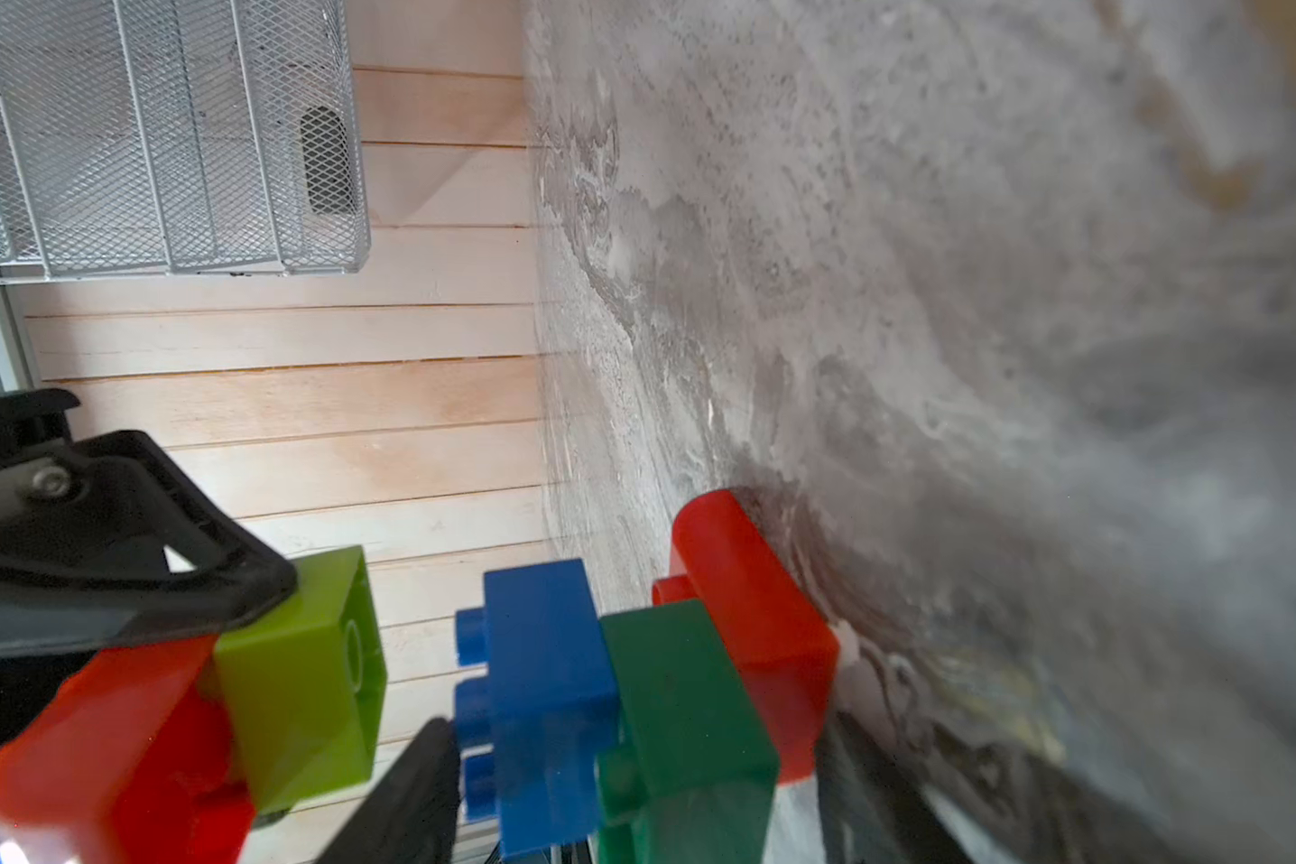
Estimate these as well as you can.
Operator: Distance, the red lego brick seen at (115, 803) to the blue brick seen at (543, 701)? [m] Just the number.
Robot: 0.05
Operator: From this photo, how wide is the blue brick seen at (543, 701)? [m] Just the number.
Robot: 0.02
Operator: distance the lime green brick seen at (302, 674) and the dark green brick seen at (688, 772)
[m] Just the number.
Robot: 0.06
